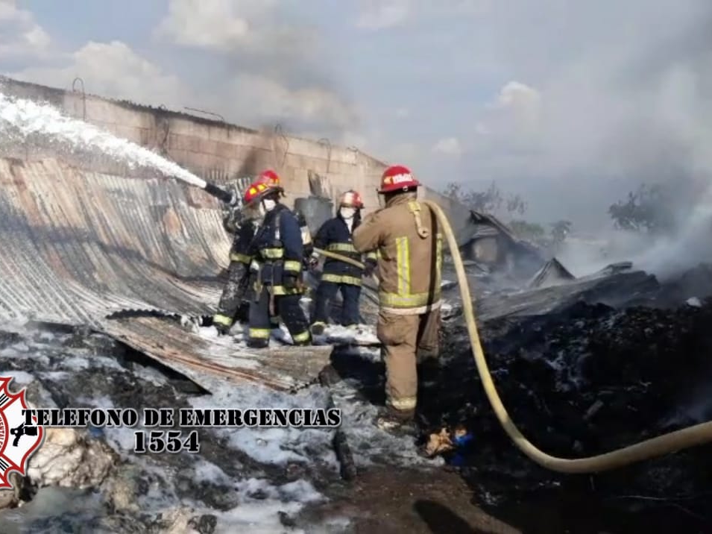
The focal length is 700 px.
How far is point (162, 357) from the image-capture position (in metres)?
5.25

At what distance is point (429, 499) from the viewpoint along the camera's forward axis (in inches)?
149

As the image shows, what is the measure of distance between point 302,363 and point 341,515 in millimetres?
2380

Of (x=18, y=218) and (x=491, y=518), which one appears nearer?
(x=491, y=518)

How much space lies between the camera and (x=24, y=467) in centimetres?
326

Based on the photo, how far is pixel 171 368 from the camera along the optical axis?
5.14 metres

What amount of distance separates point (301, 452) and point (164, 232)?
540 centimetres

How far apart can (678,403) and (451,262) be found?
8.94m

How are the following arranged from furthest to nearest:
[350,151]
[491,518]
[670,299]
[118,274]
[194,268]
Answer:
1. [350,151]
2. [194,268]
3. [118,274]
4. [670,299]
5. [491,518]

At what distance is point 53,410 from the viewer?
3889 millimetres

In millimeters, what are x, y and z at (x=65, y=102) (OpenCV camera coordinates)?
(-3374, -1912, 8087)

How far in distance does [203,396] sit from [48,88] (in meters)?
4.74

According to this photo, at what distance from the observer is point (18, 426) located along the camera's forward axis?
3.34m

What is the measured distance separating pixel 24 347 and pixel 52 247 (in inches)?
82.0

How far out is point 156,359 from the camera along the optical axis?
519 centimetres

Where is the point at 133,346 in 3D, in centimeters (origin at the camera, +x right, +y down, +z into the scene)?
(-170, 61, 534)

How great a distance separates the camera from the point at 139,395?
185 inches

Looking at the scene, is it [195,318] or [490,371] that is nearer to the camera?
[490,371]

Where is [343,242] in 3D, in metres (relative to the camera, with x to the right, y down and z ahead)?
(-0.14, -0.27, 7.69)

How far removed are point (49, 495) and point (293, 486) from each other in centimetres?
125

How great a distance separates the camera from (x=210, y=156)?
10567 mm

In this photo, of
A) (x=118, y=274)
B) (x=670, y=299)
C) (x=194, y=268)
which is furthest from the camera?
(x=194, y=268)
